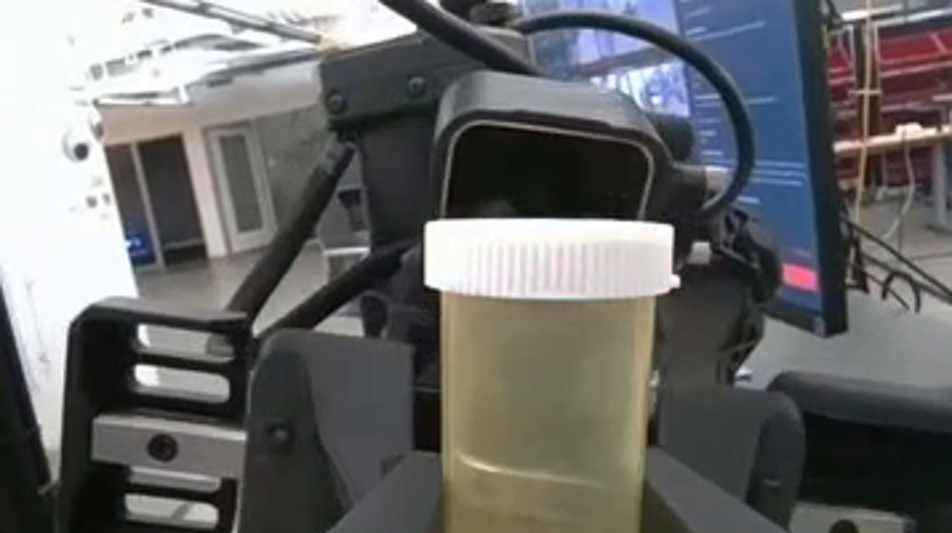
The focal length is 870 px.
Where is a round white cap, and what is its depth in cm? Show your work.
Position in the image: (524, 259)
Edge pixels: (425, 259), (673, 259)
Apparent size = 673 − 425 = 248 px
True size ≈ 2.5 cm
Distance from the camera = focal length × true size / apparent size = 870 × 2.5 / 248 = 8.8 cm
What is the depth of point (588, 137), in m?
0.19
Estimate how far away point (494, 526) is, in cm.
9.0
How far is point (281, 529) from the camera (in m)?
0.17
